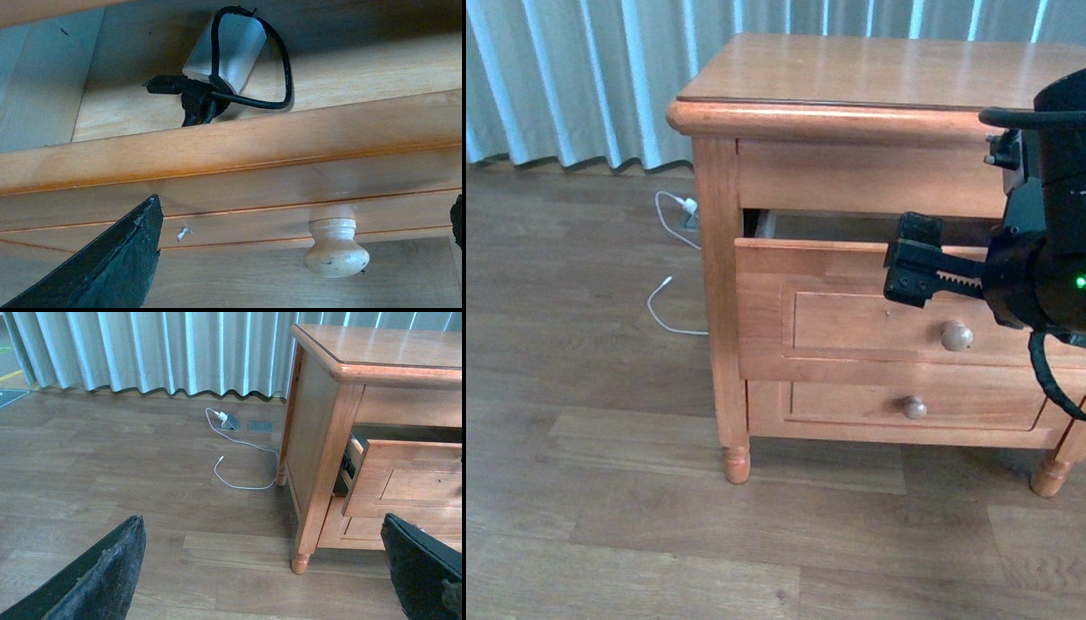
> Looking at this frame, should the TCP go left to align with the knob at (335, 247)? Reply YES or NO.
NO.
> For alignment with the drawer at (253, 145), would you move the gripper left or right?
Left.
> Fingertips to the charger at (225, 58): how far? Give it in cm. Round it.
About 13 centimetres.
> What distance separates the drawer at (253, 145) from the camera? Give it in cm. Round it.
About 9 centimetres.
> How far ahead of your fingertips is the knob at (335, 247), counting only the way the gripper faces? Give it in cm. Round it.
About 1 centimetre.
